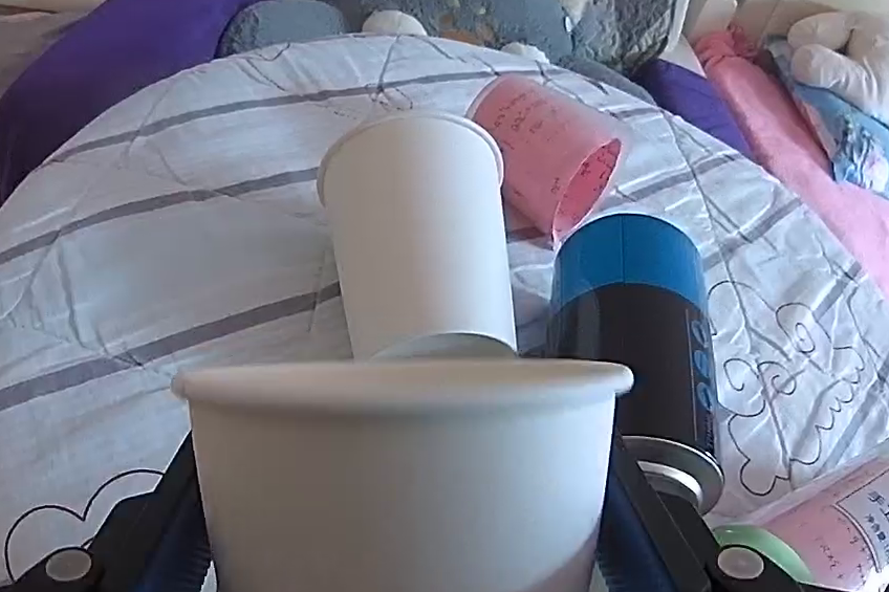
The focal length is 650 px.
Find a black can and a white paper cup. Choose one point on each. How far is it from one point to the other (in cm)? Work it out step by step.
Black can: pixel (631, 300), depth ≈ 20.6 cm
White paper cup: pixel (410, 187), depth ≈ 21.3 cm
Difference in the image plane ≈ 8.3 cm
Depth difference = 21.3 − 20.6 = 0.7 cm
Straight-line distance = √(difference in the image plane² + depth difference²) = √(8.3² + 0.7²) = 8.3 cm
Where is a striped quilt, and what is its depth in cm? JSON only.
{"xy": [171, 243], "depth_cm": 24.1}
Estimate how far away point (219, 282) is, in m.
0.235
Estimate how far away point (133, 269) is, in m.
0.227
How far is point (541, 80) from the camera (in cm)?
43.3
